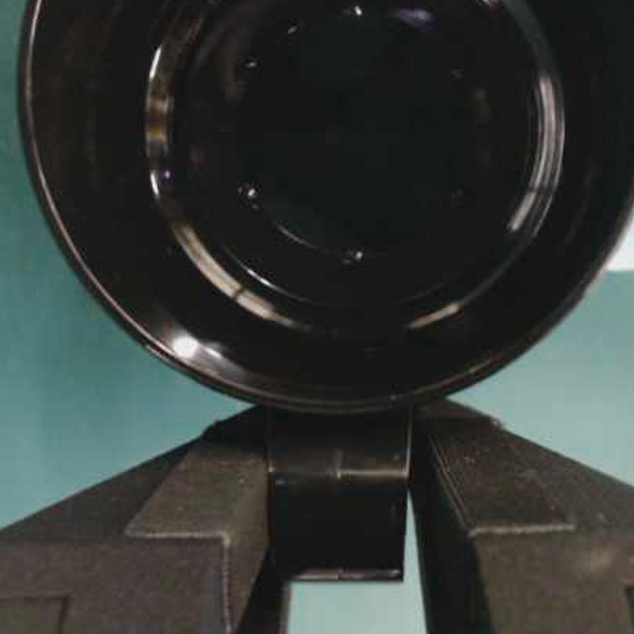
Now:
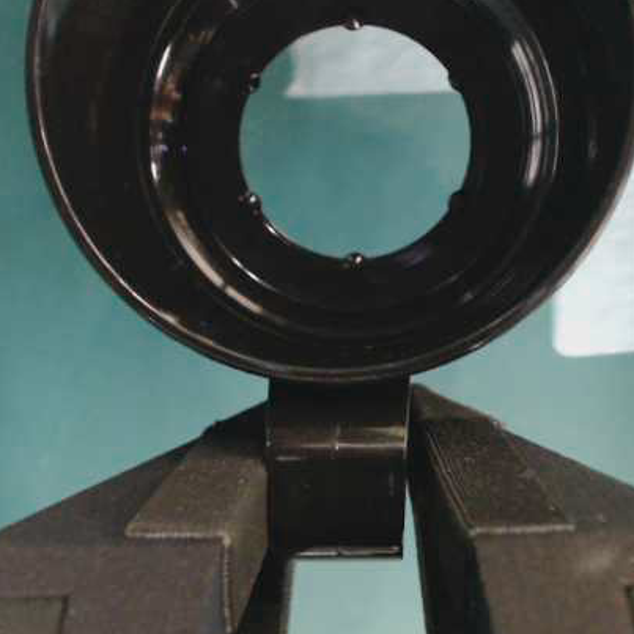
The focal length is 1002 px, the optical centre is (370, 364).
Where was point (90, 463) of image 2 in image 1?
[10, 386]
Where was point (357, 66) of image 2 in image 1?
out of view
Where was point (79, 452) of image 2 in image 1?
out of view
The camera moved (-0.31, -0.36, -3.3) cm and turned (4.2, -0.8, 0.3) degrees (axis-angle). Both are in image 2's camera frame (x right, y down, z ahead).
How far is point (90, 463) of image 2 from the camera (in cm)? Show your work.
Same point in image 1: (10, 386)
Lens distortion: small
With the camera's turn undone = (10, 386) rotated by (-4.2, 0.8, -0.3) degrees = (25, 461)
Parallax in x = 25 - 90 = -65 px
Pixels from centre = 25 - 370 = -345 px
Depth = (focal length · move right - pixels from centre · move ahead) / parallax = (1002 · (-0.31) - (-345) · (-3.3)) / (-65) = (-310.62 - 1138.5) / (-65) = -1449.12 / (-65) = 22.3 cm
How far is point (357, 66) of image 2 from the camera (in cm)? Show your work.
Same point in image 1: out of view, so can't triangulate
Estimated depth ≈ 20.8 cm
